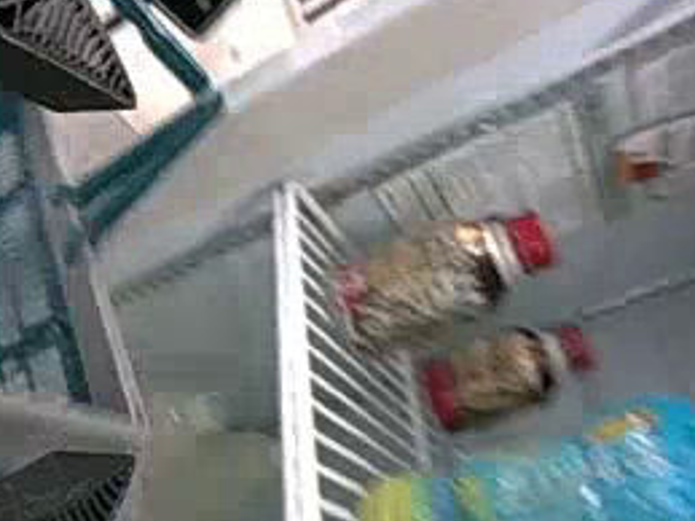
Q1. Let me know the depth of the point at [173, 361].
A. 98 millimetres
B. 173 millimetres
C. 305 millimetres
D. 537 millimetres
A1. D

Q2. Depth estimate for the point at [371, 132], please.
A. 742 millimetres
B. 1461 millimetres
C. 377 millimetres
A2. C

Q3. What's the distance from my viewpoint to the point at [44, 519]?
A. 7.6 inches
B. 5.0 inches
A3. B

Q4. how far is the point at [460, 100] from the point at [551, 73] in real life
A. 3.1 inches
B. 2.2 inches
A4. B

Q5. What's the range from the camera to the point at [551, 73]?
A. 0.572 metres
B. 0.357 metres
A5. B

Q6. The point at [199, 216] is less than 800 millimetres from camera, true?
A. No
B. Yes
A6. B

